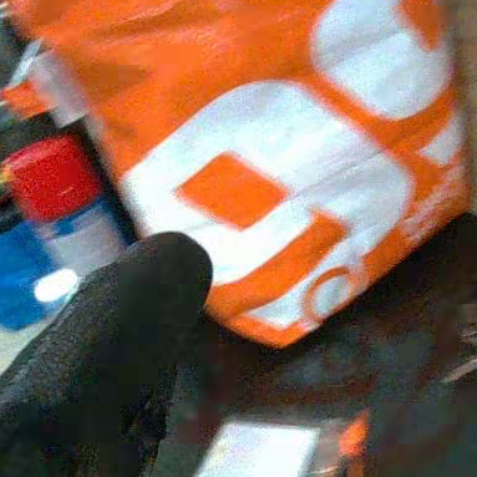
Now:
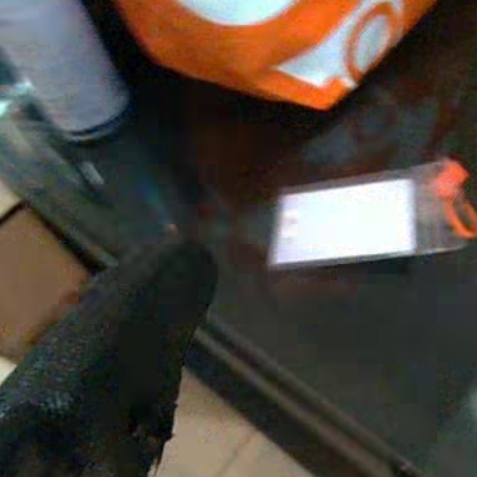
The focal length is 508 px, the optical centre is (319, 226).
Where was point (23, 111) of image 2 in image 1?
hidden
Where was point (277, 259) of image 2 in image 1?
out of view
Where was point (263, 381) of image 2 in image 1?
out of view
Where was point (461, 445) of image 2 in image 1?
out of view
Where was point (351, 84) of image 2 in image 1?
[312, 326]
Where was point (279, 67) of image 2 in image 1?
[246, 314]
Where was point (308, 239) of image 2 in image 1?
[224, 472]
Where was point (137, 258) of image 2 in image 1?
on the gripper
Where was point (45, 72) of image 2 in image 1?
hidden
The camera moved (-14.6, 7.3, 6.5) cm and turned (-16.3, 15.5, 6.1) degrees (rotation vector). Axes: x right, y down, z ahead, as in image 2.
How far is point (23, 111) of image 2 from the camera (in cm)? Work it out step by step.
Match in image 1: hidden, so can't triangulate
Estimated depth ≈ 41.1 cm
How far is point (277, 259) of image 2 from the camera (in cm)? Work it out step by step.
Match in image 1: out of view, so can't triangulate
Estimated depth ≈ 29.8 cm
